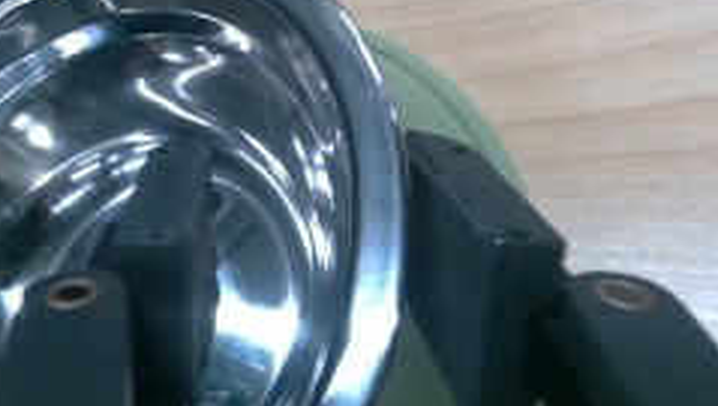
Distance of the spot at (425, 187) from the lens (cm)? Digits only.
9
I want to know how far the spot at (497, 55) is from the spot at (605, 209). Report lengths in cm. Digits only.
4
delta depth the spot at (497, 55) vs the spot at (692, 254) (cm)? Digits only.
3
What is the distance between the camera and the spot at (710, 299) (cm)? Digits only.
12
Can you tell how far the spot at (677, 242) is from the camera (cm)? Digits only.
12
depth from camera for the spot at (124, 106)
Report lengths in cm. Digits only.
15
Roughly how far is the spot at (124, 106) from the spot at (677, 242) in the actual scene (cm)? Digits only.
12
